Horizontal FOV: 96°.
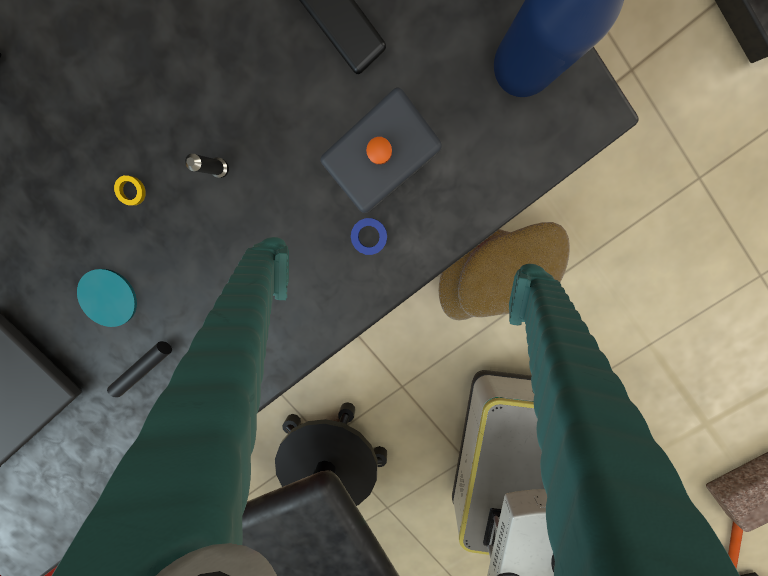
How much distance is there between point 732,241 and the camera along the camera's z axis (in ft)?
4.146

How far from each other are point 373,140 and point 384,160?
0.084ft

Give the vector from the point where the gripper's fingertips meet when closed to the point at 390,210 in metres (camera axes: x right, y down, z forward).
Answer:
(-0.005, -0.095, 0.165)

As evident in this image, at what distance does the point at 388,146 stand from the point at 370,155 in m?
0.023

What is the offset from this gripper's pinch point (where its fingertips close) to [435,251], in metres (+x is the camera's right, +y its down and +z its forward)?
(0.057, -0.041, 0.174)

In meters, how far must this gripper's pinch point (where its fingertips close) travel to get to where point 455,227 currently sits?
0.198

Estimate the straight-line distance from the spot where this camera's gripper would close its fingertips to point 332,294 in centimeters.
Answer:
21.8

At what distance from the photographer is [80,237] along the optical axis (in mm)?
505

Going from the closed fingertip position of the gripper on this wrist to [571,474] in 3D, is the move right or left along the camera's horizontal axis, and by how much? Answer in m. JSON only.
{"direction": "right", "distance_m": 0.031}

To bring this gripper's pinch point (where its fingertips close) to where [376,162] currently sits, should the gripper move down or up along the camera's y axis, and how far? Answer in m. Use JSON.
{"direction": "up", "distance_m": 0.139}

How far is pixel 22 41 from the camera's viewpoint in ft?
1.473

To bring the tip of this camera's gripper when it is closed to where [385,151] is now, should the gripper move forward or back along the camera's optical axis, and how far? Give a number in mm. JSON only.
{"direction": "forward", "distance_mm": 101}

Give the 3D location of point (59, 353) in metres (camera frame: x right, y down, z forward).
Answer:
(-0.521, 0.105, 0.553)

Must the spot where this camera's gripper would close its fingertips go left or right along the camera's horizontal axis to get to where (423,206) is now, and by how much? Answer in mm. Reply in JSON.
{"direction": "right", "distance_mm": 39}

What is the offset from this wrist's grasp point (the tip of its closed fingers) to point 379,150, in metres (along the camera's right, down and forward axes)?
(-0.019, -0.151, 0.101)

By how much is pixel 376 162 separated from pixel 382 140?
0.025 meters

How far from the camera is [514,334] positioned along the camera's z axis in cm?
139.8

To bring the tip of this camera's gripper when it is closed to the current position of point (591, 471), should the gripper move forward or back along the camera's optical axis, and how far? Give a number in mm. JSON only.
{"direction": "back", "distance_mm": 225}

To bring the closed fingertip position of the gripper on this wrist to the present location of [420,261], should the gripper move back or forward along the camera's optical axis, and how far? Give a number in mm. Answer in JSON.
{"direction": "forward", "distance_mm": 179}

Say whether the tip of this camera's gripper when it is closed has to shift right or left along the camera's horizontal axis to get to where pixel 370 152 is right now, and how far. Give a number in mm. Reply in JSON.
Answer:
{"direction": "left", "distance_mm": 30}
